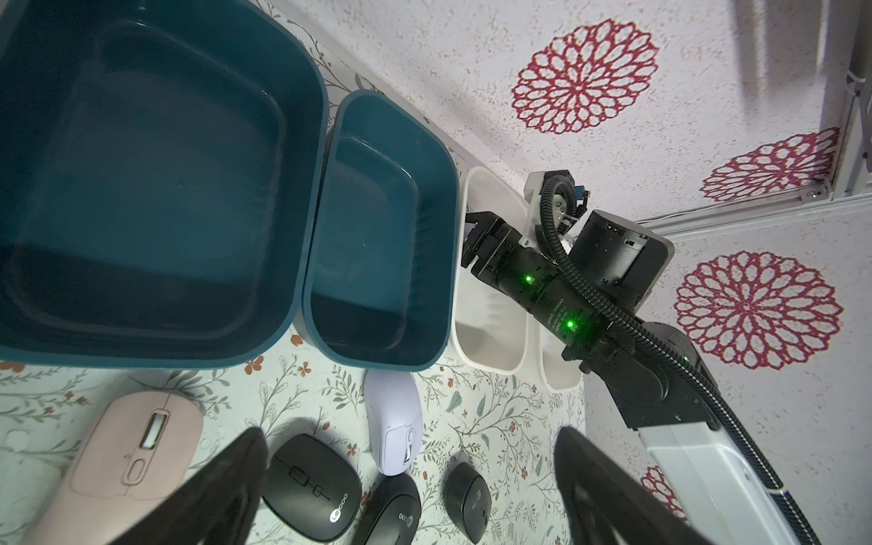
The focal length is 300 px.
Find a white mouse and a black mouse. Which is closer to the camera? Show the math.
White mouse: at (392, 400), depth ≈ 30.8 cm
Black mouse: at (468, 494), depth ≈ 36.4 cm
Depths: 30.8 < 36.4
Answer: white mouse
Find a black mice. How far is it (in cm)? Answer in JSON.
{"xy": [313, 483], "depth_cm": 25.0}
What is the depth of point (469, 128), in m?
0.504
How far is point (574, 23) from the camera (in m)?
0.339
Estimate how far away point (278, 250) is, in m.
0.260
